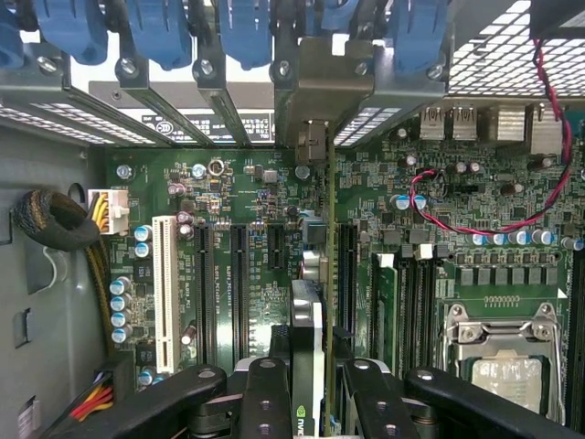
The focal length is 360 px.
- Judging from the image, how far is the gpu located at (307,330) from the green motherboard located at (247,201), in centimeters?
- Around 10.0 cm.
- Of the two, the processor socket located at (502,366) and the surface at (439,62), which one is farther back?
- The processor socket located at (502,366) is more distant.
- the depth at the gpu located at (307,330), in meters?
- 0.124 m or so.
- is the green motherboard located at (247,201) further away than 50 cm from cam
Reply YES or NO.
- NO
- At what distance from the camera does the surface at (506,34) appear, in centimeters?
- 10.4 cm, roughly.
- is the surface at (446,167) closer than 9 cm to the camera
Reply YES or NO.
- NO
